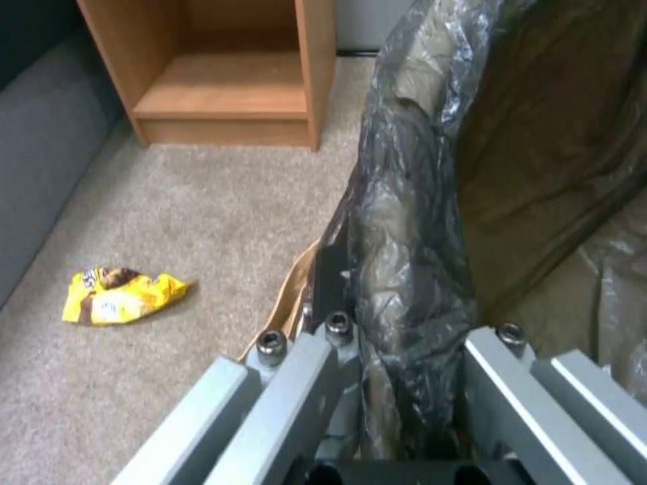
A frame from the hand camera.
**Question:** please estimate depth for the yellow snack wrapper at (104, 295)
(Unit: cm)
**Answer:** ~47.5 centimetres

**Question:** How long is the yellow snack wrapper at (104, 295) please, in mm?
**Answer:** ~172 millimetres

